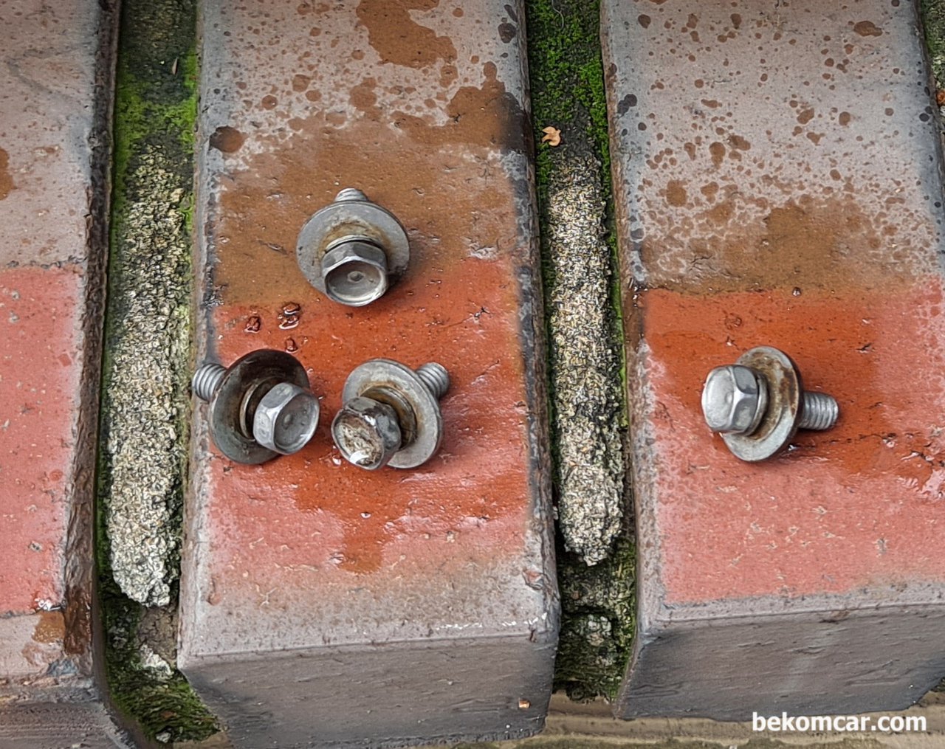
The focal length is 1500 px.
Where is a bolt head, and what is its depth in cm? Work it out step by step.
Location: (367, 432)
Endpoints: (348, 401), (385, 465)
Size in pixels = √((385 - 348)² + (465 - 401)²) = 74 px
Actual size ≈ 1.2 cm
Depth = focal length · actual size / size in pixels = 1500 · 1.2 / 74 = 24.3 cm
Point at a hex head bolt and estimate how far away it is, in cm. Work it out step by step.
Location: (763, 404)
Endpoints: (702, 398), (839, 410)
Size in pixels = √((839 - 702)² + (410 - 398)²) = 138 px
Actual size ≈ 2.2 cm
Depth = focal length · actual size / size in pixels = 1500 · 2.2 / 138 = 23.9 cm
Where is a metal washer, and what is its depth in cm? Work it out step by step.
Location: (776, 405)
Endpoints: (761, 459), (780, 351)
Size in pixels = √((780 - 761)² + (459 - 351)²) = 110 px
Actual size ≈ 1.8 cm
Depth = focal length · actual size / size in pixels = 1500 · 1.8 / 110 = 24.5 cm
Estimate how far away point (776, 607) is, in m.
0.246
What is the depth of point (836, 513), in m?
0.248
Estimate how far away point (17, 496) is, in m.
0.250
